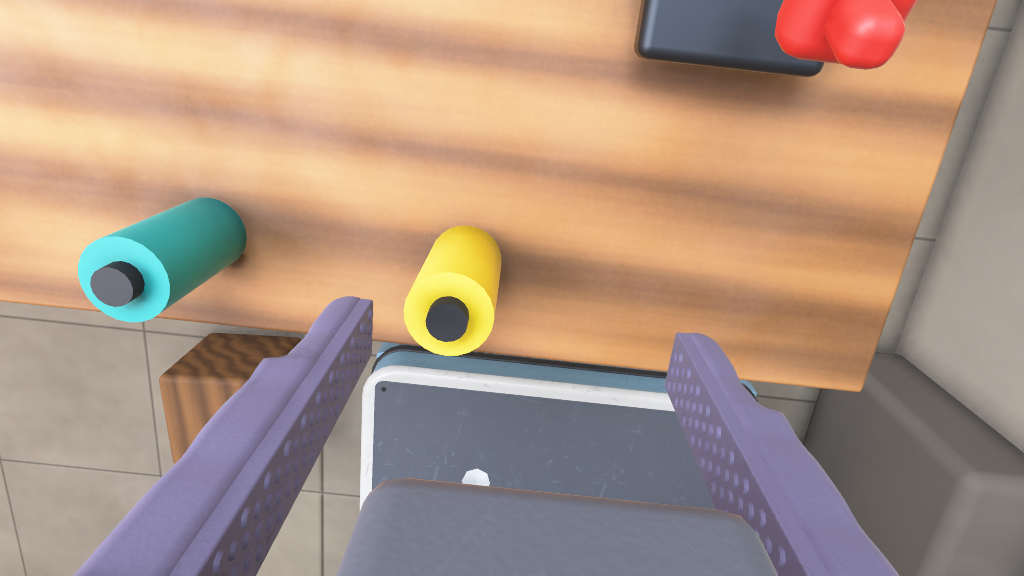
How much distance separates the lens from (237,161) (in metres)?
0.230

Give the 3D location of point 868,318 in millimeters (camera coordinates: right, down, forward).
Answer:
(142, 12, 246)

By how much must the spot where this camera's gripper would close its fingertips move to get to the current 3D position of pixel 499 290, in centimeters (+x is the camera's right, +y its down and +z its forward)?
(-0.8, -1.4, 7.8)

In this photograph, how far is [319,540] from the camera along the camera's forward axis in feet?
3.902

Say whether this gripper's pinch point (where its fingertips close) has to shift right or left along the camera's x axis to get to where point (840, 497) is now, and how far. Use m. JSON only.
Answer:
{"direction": "right", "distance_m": 0.053}

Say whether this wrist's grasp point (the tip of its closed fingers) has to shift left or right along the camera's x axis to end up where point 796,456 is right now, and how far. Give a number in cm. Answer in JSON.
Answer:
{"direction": "right", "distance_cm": 5.0}

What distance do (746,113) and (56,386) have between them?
125.9cm

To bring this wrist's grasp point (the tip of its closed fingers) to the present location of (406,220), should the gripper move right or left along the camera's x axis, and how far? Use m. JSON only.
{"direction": "left", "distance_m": 0.043}

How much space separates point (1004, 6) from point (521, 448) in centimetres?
89.0

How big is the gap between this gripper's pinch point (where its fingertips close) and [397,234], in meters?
0.092

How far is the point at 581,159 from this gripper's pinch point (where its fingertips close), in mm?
89

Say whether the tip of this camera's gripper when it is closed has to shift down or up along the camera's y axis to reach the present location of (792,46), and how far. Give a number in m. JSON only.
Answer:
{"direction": "up", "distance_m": 0.066}

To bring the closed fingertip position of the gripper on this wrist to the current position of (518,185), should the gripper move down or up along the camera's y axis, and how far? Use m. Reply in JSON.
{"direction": "up", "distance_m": 0.053}

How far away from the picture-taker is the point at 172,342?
1047mm

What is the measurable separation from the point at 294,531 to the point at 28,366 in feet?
1.800

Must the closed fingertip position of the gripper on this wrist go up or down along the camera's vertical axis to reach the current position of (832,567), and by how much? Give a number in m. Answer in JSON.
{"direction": "down", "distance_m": 0.025}

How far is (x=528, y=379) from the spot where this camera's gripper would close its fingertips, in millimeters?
659

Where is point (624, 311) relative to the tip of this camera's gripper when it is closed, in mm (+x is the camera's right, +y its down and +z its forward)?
(42, -6, 79)

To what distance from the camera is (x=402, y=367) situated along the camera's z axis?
814 millimetres

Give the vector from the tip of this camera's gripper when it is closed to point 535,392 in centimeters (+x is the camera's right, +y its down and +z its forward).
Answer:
(2.8, 12.3, 64.5)
